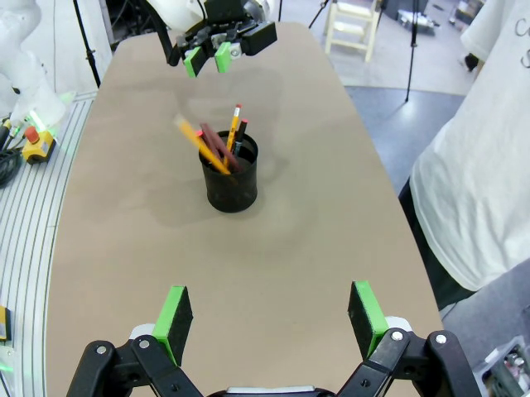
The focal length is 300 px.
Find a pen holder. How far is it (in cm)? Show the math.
Pixel: (233, 193)
Opposite edges: (205, 180), (256, 170)
Size in the image = sqrt((256 - 205)^2 + (180 - 170)^2) = 52 px
Physical size: about 7.4 cm
Distance from the camera = focal length * physical size / size in the image = 300 * 7.4 / 52 = 42.7 cm
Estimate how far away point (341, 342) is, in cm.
37.0
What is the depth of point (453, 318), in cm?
128.2
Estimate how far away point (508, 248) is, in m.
0.420
